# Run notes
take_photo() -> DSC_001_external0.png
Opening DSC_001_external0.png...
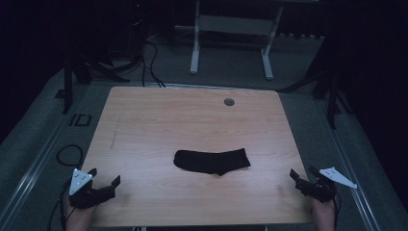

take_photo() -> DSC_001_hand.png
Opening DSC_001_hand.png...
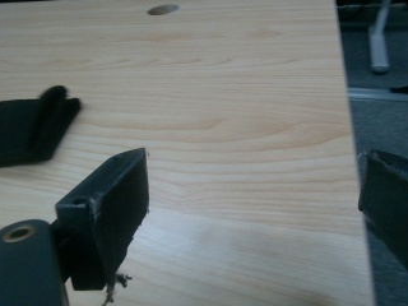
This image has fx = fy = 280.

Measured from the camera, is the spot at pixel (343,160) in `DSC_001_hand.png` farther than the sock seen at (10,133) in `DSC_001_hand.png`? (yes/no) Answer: No
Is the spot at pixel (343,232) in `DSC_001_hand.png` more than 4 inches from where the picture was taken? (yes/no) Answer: Yes
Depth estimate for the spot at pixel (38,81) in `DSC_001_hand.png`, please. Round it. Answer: 12 inches
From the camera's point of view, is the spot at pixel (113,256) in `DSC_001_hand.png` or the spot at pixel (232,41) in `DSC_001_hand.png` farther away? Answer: The spot at pixel (232,41) in `DSC_001_hand.png`
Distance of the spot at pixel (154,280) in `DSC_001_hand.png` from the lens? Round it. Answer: 5 inches
